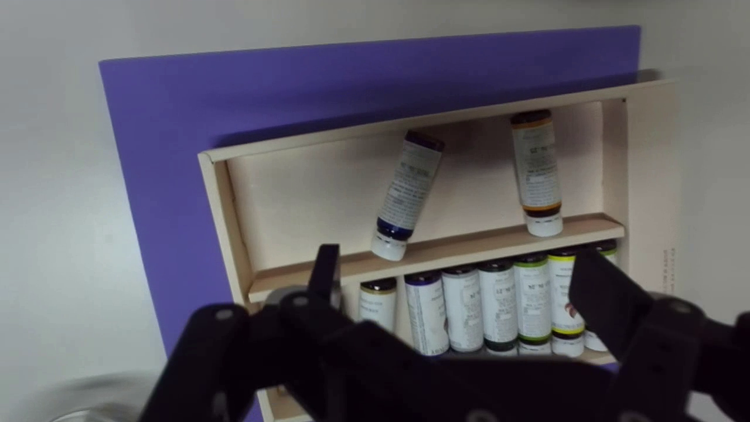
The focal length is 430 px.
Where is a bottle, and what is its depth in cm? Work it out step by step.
Pixel: (420, 153)
Opposite edges: (384, 258), (427, 135)
Apparent size = √((427 - 384)² + (258 - 135)²) = 130 px
Actual size ≈ 8.0 cm
Distance = focal length · actual size / apparent size = 430 · 8.0 / 130 = 26.5 cm
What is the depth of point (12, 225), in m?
0.261
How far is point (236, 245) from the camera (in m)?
0.263
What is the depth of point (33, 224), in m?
0.262
